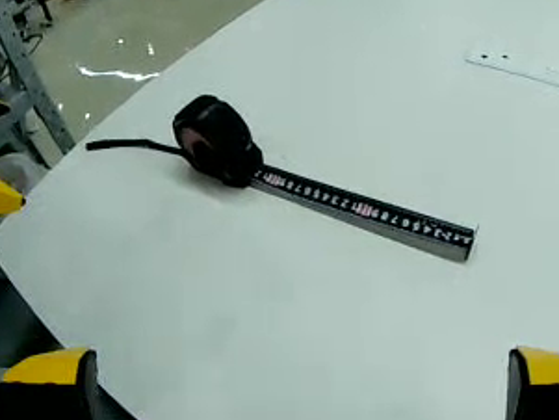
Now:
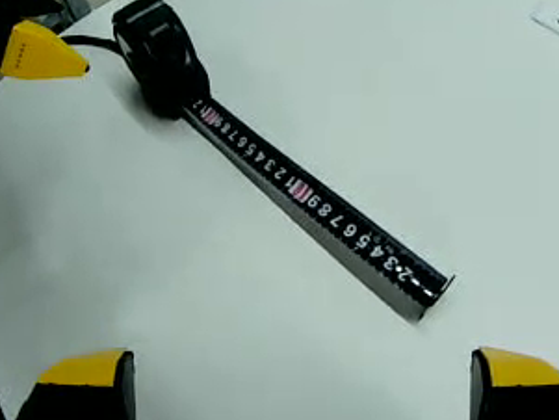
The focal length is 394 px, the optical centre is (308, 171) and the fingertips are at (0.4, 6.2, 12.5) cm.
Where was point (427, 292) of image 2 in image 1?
[465, 241]
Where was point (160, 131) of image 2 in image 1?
[232, 200]
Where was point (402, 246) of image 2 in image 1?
[440, 220]
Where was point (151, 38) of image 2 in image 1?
[212, 130]
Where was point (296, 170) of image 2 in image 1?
[355, 197]
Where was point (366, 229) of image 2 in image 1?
[415, 218]
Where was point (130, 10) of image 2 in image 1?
[195, 111]
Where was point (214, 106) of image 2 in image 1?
[274, 172]
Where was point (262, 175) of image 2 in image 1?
[333, 208]
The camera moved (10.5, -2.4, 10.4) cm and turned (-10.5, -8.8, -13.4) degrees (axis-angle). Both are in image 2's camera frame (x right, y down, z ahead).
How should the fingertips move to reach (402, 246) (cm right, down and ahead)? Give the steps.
Match in image 1: (440, 220)
Lens distortion: small
With the camera's turn undone = (440, 220) rotated by (10.5, 8.8, 13.4) degrees = (501, 187)
Disparity in x = 501 - 402 = 99 px
Pixels from centre = 501 - 308 = 193 px
Depth = (focal length * move right - pixels from centre * move ahead) / disparity = (394 * 10.5 - 193 * 10.4) / 99 = (4137 - 2007.2) / 99 = 2129.8 / 99 = 21.5 cm
Right of the camera ~ 5.3 cm
Down from the camera ~ 4.2 cm
From the fingertips = (right, down, depth) - fingertips = (5.3, 4.2, 21.5) - (0.4, 6.2, 12.5) = (4.9, -2.0, 9.0) cm
Between the fingers? no
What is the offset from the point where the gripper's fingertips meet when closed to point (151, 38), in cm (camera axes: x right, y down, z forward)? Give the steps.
Match in image 1: (212, 130)
Lens distortion: too large to triangulate
Depth ~ 25.8 cm
Right of the camera ~ -11.4 cm
Down from the camera ~ -9.6 cm
From the fingertips = (right, down, depth) - fingertips = (-11.4, -9.6, 25.8) - (0.4, 6.2, 12.5) = (-11.8, -15.8, 13.3) cm
Between the fingers? no
